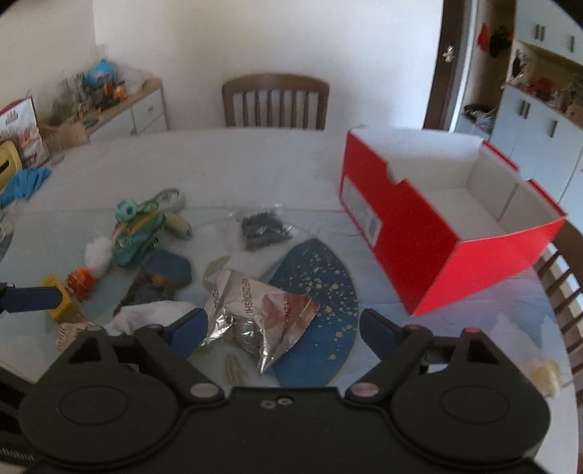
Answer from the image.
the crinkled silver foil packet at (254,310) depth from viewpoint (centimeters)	20.9
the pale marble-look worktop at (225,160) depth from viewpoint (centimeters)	46.6
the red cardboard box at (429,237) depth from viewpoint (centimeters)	20.6
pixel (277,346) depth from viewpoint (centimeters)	20.9
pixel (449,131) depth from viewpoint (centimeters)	245.1
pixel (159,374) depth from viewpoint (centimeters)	6.3
